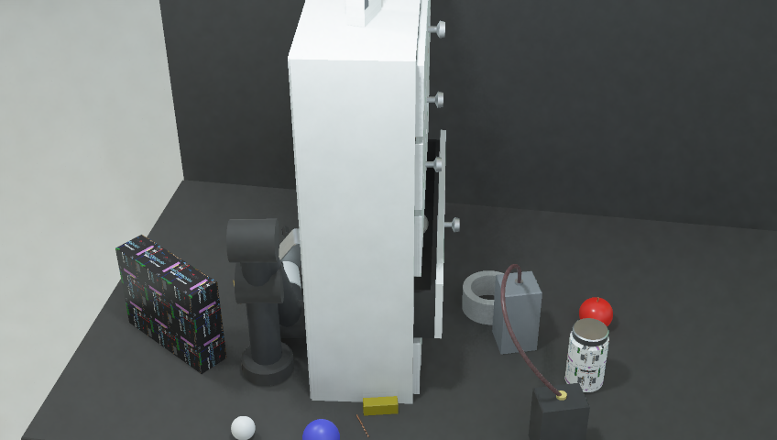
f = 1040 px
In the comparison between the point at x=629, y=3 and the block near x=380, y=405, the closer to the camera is the block near x=380, y=405.
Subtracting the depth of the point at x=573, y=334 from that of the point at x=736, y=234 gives 0.4 m.
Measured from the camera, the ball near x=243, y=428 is 1.7 m away.
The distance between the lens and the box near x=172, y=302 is 1.8 m.
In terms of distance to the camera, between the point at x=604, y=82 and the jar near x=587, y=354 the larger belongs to the point at x=604, y=82.
